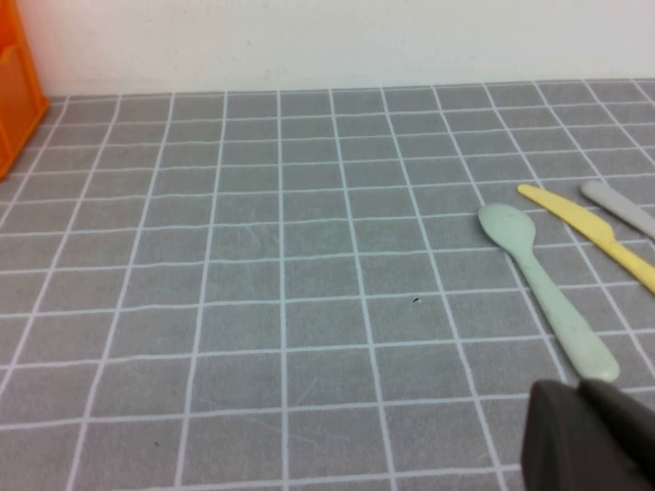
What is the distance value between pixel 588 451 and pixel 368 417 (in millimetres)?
239

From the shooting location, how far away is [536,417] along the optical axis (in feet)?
0.359

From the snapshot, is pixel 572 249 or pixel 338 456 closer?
pixel 338 456

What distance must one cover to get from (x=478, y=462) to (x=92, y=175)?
0.348 metres

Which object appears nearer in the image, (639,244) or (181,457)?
(181,457)

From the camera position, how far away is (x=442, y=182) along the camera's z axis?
48.3 centimetres

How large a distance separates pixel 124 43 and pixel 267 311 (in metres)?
0.314

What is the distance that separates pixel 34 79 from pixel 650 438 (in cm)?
54.7

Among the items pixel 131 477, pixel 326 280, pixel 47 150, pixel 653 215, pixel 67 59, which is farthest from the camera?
pixel 67 59

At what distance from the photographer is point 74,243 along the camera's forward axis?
16.41 inches

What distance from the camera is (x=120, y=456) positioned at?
30.0cm

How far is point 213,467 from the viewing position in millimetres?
298

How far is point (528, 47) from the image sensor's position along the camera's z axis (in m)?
0.590

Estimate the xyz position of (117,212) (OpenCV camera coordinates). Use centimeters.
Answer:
(-14.8, -3.3, 44.4)

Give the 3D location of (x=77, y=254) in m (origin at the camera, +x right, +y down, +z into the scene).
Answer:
(-0.163, -0.003, 0.410)

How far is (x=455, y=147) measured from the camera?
522 mm

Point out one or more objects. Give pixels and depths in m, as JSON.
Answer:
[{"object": "green spoon", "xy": [549, 289], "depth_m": 0.392}]

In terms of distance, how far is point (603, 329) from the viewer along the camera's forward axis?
0.371 m
